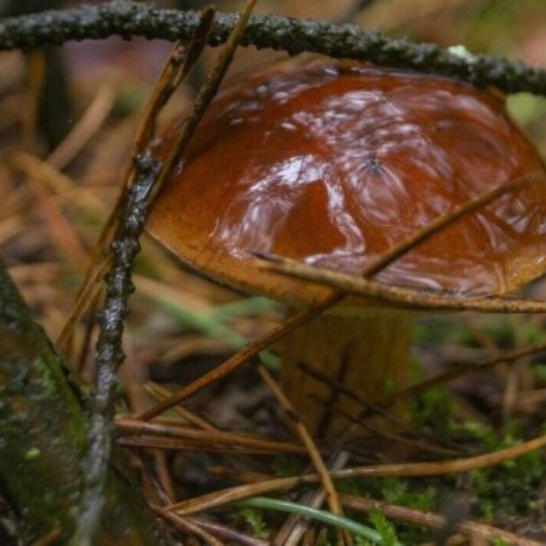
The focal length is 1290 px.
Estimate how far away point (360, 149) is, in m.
0.165
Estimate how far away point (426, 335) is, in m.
0.239
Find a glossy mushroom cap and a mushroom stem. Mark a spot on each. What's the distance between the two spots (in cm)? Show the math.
Glossy mushroom cap: at (356, 183), depth ≈ 16.1 cm
Mushroom stem: at (345, 364), depth ≈ 19.2 cm
Gap in the image plane ≈ 2.6 cm
Depth gap = 19.2 − 16.1 = 3.1 cm
Distance = √(gap in the image plane² + depth gap²) = √(2.6² + 3.1²) = 4.0 cm
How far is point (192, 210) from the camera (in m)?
0.164
